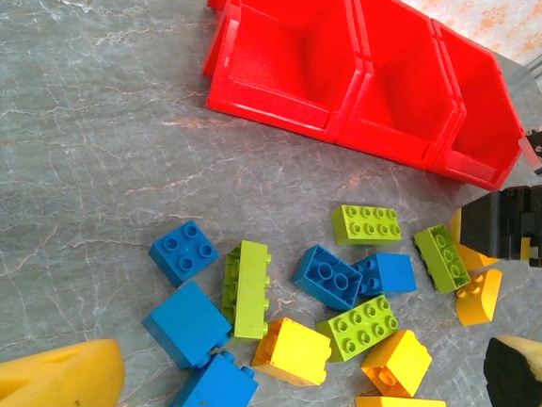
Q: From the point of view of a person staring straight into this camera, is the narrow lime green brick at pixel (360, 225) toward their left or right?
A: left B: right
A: A
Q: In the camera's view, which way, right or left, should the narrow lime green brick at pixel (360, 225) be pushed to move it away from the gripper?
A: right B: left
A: A
